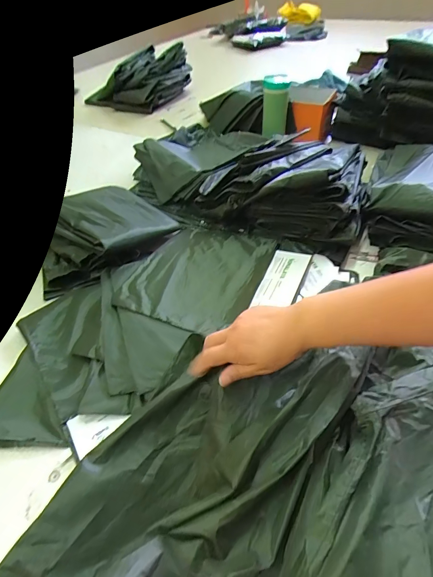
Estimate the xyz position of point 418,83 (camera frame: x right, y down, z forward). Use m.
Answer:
(0.503, -0.510, 0.778)

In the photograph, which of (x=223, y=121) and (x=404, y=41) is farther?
(x=223, y=121)

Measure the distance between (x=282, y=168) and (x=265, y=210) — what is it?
0.288ft

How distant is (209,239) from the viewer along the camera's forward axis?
0.650 metres

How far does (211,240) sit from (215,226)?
0.070 metres

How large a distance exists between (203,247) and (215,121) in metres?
0.601

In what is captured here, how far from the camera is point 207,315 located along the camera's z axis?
510 mm

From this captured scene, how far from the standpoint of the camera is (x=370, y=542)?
0.997 feet

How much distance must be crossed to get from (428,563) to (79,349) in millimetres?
494

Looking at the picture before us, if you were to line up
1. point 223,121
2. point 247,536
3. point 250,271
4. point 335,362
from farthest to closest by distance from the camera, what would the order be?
point 223,121 → point 250,271 → point 335,362 → point 247,536

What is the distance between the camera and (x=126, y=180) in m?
1.030

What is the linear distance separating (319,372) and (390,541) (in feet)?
0.564

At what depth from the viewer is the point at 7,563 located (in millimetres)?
309

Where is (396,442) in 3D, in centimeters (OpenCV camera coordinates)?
(21.4, 18.3, 37.2)

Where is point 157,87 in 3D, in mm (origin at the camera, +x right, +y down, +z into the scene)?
(-228, -774, 1206)

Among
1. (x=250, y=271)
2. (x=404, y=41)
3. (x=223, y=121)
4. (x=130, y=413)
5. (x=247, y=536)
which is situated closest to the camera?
(x=247, y=536)

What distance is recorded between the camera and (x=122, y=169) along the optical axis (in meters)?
1.047

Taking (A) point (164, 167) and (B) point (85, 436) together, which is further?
(A) point (164, 167)

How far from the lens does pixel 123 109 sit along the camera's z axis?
126.6 cm

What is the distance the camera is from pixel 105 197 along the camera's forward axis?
0.728 meters

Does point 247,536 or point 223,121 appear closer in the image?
point 247,536

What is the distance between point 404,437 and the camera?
37.7 centimetres

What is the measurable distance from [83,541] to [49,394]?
20.7cm
